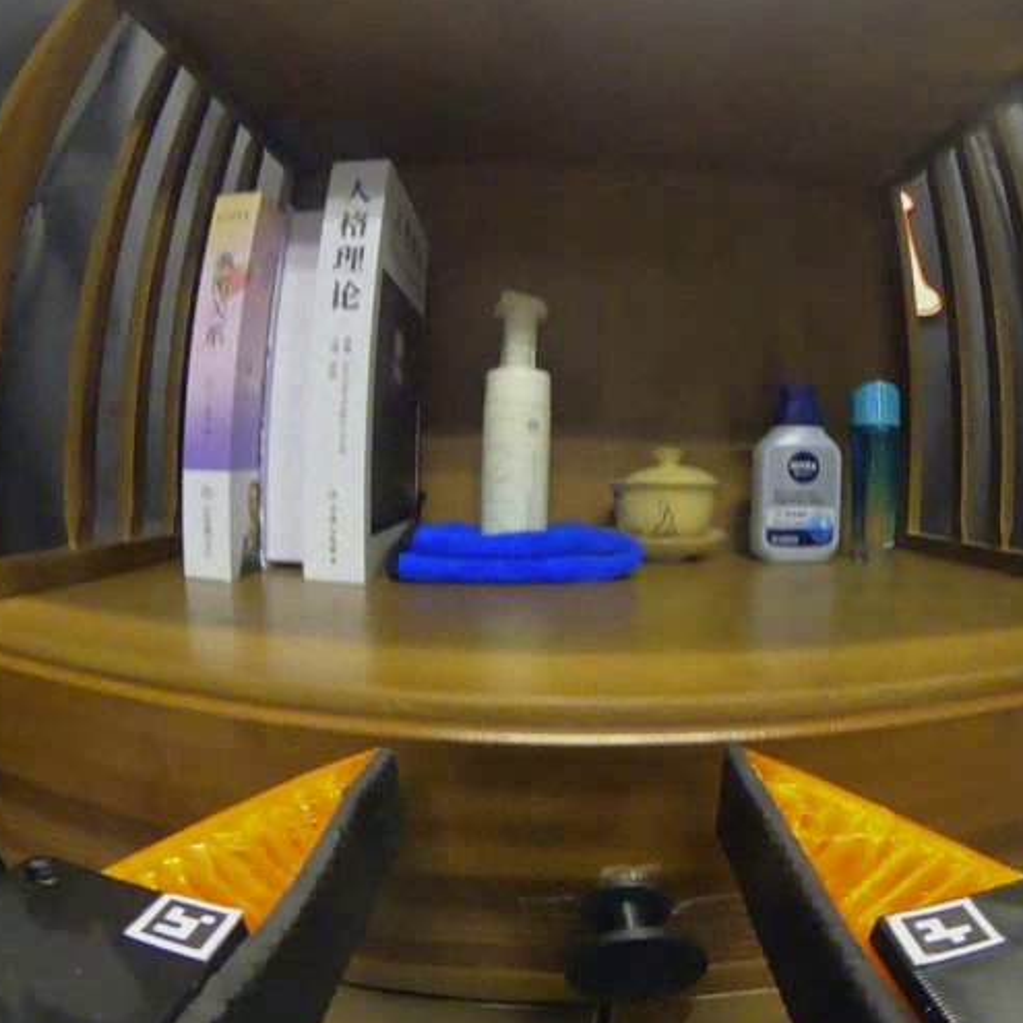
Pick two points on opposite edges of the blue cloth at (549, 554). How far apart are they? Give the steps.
Physical size ≈ 12.9 cm
Endpoints: (402, 552), (641, 556)
Apparent size = sqrt((641 - 402)^2 + (556 - 552)^2) = 239 px
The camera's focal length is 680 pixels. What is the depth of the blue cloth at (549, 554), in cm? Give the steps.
Depth = focal length * physical size / apparent size = 680 * 12.9 / 239 = 36.7 cm
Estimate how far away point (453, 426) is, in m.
0.51
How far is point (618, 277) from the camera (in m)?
0.52
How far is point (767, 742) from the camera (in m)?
0.17
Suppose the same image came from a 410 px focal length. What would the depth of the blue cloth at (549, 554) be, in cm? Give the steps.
Depth = focal length * physical size / apparent size = 410 * 12.9 / 239 = 22.1 cm
